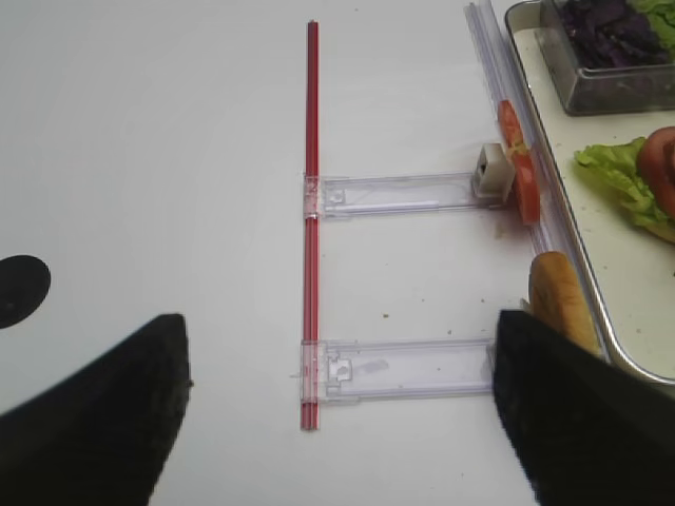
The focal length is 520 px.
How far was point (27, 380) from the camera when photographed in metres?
0.341

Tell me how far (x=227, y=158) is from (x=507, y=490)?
315 millimetres

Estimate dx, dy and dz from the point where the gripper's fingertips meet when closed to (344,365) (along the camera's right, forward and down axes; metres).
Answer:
(0.002, 0.213, 0.060)

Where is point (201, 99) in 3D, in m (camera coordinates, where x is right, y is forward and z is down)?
(-0.126, 0.478, -0.119)

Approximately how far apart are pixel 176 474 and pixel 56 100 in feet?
1.195

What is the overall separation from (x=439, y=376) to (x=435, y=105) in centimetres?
24.1

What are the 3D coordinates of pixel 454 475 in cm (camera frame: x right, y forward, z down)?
(6.5, 29.6, 14.0)

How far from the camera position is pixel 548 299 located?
26.4 cm

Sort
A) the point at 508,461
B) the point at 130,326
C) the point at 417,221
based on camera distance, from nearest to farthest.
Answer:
the point at 508,461 → the point at 130,326 → the point at 417,221

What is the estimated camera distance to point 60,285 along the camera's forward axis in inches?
14.93

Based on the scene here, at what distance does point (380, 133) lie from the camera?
443mm

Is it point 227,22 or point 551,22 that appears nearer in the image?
point 551,22

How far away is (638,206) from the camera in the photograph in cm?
35.8

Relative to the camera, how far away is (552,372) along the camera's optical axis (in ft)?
0.308

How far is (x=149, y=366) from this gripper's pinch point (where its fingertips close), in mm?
43

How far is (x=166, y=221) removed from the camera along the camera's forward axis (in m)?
0.404

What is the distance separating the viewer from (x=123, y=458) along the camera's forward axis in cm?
9.0

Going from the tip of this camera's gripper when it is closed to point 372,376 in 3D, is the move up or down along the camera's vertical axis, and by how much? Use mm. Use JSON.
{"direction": "down", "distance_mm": 66}

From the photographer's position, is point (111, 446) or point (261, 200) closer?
point (111, 446)

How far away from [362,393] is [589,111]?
0.301 meters

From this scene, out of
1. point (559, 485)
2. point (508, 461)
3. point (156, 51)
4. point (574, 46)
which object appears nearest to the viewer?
point (559, 485)

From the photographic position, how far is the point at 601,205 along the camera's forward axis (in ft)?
1.273

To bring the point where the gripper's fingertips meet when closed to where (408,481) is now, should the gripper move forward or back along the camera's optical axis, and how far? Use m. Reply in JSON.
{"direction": "forward", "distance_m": 0.175}

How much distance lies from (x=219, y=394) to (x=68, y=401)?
26.3 centimetres

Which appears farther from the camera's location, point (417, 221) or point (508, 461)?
point (417, 221)

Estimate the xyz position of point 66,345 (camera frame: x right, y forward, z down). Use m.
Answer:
(-0.184, 0.353, 0.079)

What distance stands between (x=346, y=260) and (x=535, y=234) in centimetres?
13.9
